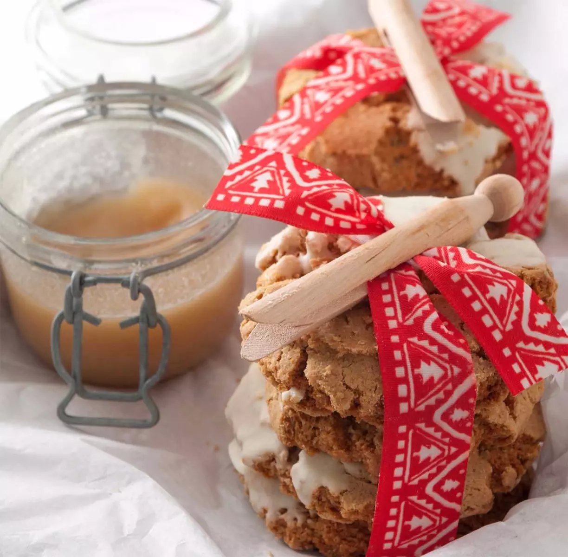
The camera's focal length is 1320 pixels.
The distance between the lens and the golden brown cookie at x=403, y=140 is 51 cm.
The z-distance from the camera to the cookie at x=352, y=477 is 42 cm.
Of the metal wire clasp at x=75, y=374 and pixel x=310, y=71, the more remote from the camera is pixel x=310, y=71.
